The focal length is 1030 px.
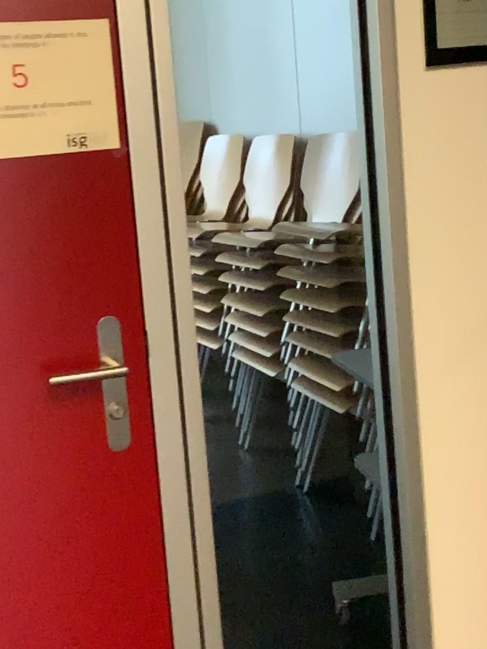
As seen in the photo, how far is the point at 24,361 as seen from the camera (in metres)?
1.65

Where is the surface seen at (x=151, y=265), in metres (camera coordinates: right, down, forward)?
(-0.16, -0.10, 1.73)

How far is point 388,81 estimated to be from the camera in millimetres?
1861

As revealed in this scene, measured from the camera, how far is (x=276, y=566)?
3.34 metres

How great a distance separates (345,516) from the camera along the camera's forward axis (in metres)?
3.45

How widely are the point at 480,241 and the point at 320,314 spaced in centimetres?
155

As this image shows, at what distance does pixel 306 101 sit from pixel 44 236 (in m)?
2.59

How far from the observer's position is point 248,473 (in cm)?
369

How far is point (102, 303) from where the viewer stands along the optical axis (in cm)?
169

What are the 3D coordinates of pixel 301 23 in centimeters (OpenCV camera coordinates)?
(23, -120, 400)

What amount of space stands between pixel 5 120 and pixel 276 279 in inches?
85.8

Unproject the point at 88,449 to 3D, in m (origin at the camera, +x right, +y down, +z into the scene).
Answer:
(-0.26, 0.21, 1.73)

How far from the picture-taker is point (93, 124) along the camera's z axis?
1630mm

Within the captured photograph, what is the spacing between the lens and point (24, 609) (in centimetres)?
172

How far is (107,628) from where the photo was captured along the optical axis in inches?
70.8
